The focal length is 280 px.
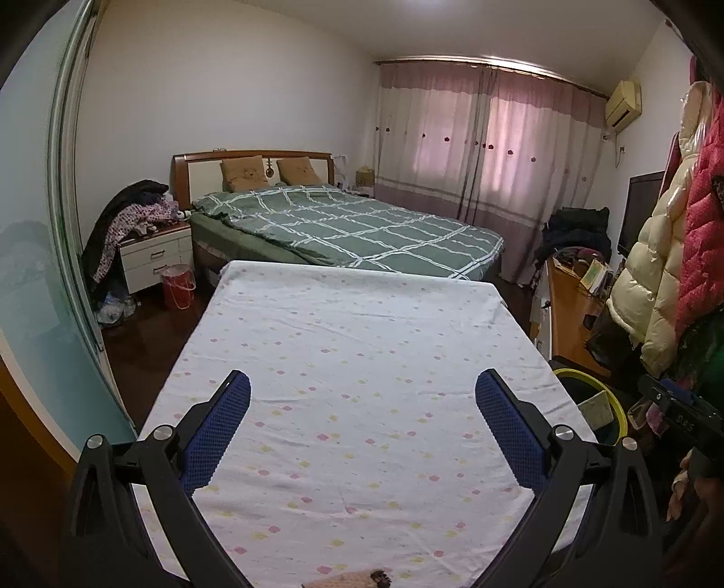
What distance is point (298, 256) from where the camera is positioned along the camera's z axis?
1276 mm

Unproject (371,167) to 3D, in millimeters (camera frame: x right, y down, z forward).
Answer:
(168, -1803, 3541)

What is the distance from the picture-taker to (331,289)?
55.7cm

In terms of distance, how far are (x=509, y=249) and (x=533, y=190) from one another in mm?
747

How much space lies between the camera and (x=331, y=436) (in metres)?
0.273

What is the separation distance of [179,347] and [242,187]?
1.441 metres

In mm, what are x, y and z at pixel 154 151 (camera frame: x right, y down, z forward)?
(-1637, -1173, 1540)

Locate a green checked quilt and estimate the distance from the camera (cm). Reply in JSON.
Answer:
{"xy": [362, 225], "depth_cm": 184.5}

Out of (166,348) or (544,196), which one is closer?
(166,348)

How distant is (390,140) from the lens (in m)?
3.245

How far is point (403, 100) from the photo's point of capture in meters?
2.940

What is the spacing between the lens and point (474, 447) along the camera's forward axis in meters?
0.271

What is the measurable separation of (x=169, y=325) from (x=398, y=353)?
5.495 feet

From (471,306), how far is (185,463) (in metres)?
0.589

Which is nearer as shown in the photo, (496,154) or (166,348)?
(166,348)

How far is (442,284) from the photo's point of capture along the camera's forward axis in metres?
0.611

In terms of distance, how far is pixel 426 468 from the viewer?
0.809 feet

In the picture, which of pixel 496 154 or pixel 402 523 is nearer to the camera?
pixel 402 523

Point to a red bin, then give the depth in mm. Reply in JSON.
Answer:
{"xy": [179, 287], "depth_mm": 1599}
